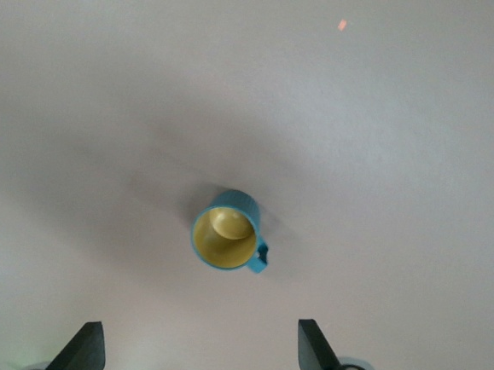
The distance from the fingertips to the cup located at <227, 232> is 32cm.
